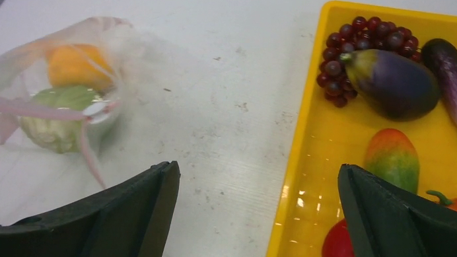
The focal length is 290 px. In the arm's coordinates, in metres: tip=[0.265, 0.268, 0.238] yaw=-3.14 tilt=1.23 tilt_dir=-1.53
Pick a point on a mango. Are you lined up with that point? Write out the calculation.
Mango: at (390, 156)
Spot straight below the gripper: (278, 209)
Offset right in the picture ~ 0.129 m
Offset up in the picture ~ 0.051 m
Picture right, in the arm's axes = (cos(yaw), sin(yaw)) = (cos(-3.14), sin(-3.14)) = (-1.000, -0.002)
Picture up, in the arm's axes = (-sin(yaw), cos(yaw)) = (0.002, -1.000)
Move = offset right * picture right + offset up * picture up = 0.129 * (-1.000, -0.002) + 0.051 * (0.002, -1.000) = (-0.129, -0.051) m
New position = tip + move = (0.265, 0.268) + (-0.129, -0.051) = (0.136, 0.217) m
Distance to move = sqrt((-0.129)**2 + (-0.051)**2) = 0.139 m
Lined up (within 0.02 m)? 0.139 >= 0.02, so no
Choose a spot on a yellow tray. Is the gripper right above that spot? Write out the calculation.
Yellow tray: at (334, 133)
Spot straight below the gripper: (278, 209)
Offset right in the picture ~ 0.079 m
Offset up in the picture ~ 0.100 m
Picture right, in the arm's axes = (cos(yaw), sin(yaw)) = (cos(-3.14), sin(-3.14)) = (-1.000, -0.002)
Picture up, in the arm's axes = (-sin(yaw), cos(yaw)) = (0.002, -1.000)
Move = offset right * picture right + offset up * picture up = 0.079 * (-1.000, -0.002) + 0.100 * (0.002, -1.000) = (-0.079, -0.100) m
New position = tip + move = (0.265, 0.268) + (-0.079, -0.100) = (0.186, 0.168) m
Distance to move = sqrt((-0.079)**2 + (-0.100)**2) = 0.127 m
Lined up (within 0.02 m)? 0.127 >= 0.02, so no
